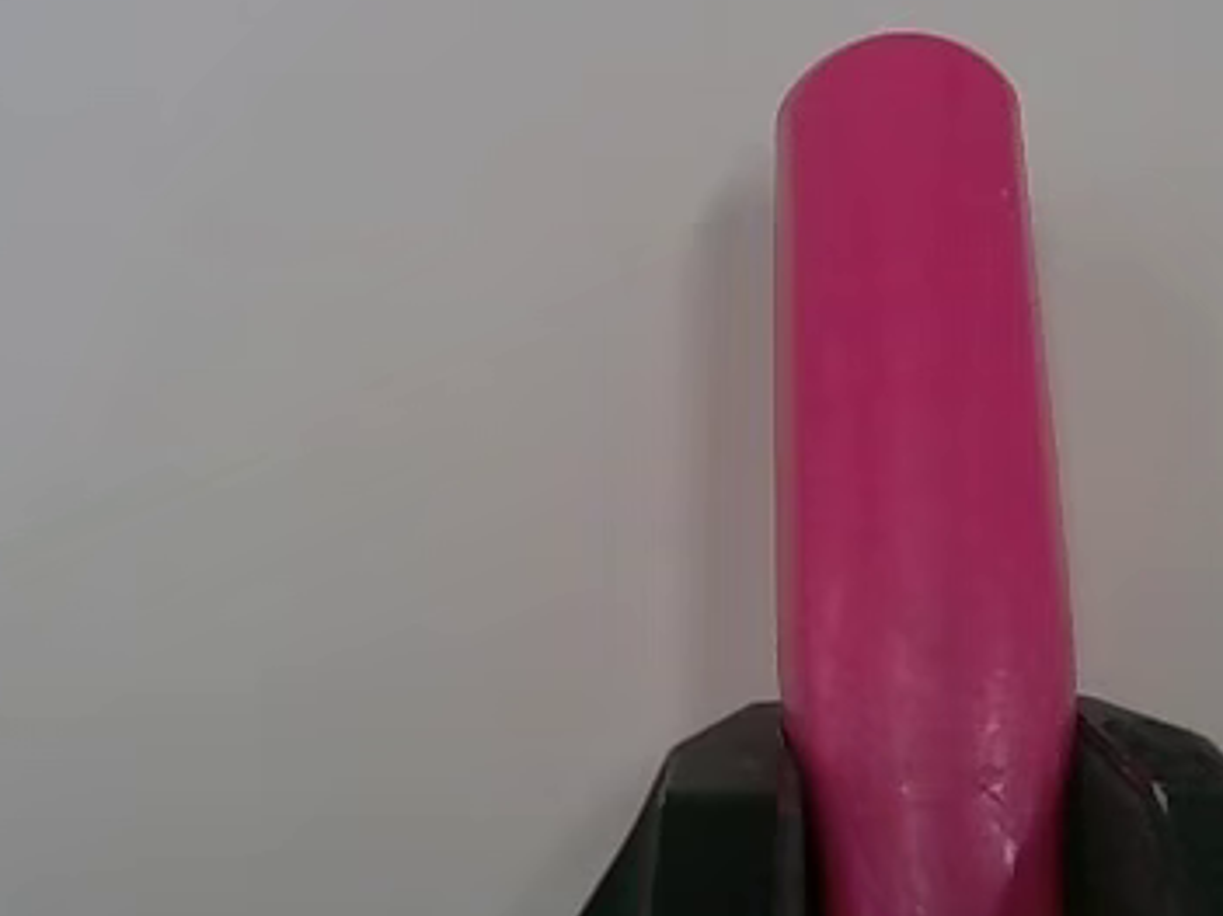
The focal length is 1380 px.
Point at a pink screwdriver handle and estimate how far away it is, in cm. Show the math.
Position in the image: (925, 576)
Edge pixels: (781, 603), (1062, 588)
Size in the image = sqrt((1062 - 781)^2 + (603 - 588)^2) = 281 px
Real size: about 1.9 cm
Depth = focal length * real size / size in the image = 1380 * 1.9 / 281 = 9.3 cm
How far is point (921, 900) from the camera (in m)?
0.081
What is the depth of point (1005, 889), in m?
0.082
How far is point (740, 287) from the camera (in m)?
0.124
